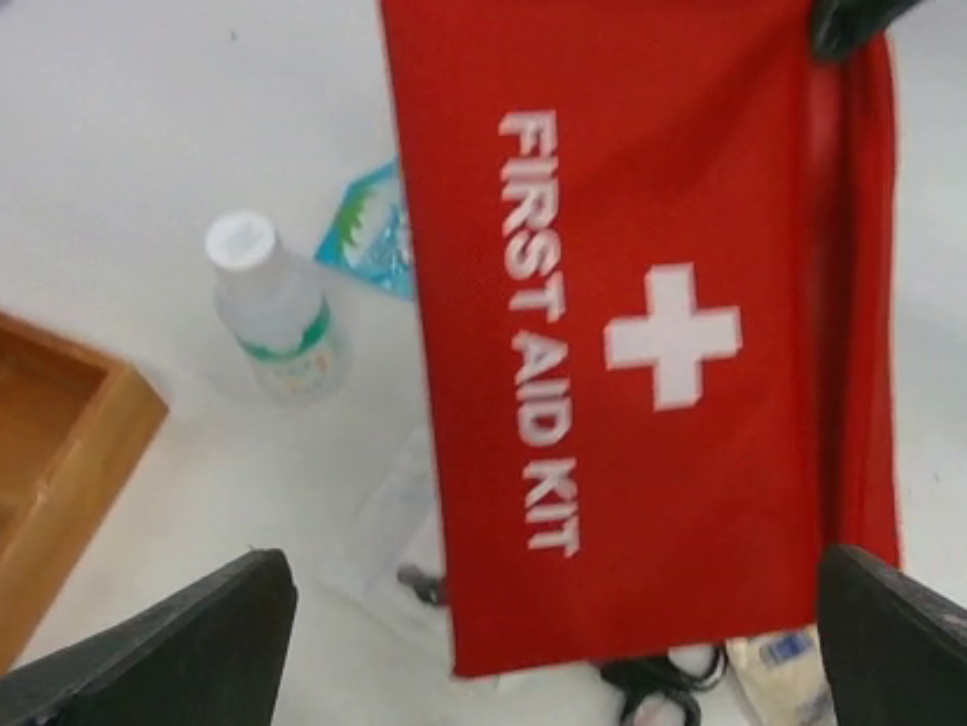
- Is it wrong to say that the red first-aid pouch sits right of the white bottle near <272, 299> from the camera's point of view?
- No.
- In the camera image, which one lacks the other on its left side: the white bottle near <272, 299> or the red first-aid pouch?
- The white bottle.
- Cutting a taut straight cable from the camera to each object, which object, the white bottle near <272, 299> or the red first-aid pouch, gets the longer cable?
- The white bottle.
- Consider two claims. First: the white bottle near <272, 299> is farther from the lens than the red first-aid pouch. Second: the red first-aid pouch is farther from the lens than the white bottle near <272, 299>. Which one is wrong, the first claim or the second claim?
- The second claim.
